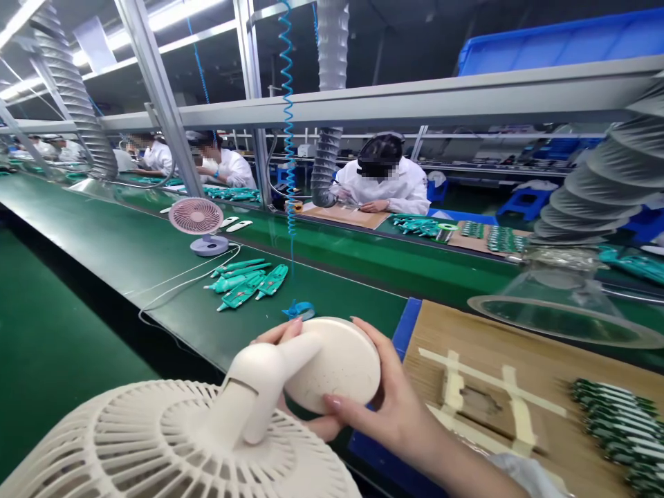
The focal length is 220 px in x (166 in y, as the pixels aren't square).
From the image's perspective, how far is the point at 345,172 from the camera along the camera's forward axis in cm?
122.6

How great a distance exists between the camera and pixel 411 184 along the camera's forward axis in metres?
1.130

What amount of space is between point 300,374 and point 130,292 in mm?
536

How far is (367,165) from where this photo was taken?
0.999 metres

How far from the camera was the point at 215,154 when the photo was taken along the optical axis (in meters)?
1.390

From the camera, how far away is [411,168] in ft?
3.646

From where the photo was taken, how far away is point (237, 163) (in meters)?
1.434

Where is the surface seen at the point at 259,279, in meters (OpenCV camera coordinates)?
(-0.184, 0.103, 0.530)

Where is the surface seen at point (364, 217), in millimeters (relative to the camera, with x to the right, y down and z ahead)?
(143, -193, 1014)

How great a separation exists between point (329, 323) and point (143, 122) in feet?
3.827

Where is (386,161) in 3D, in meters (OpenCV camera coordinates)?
(0.226, -0.500, 0.956)

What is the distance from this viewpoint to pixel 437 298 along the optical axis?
589 mm

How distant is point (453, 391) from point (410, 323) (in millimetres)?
144

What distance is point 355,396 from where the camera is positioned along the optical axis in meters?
0.207

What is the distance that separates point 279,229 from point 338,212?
1.066ft

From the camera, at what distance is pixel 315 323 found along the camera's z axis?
233 mm
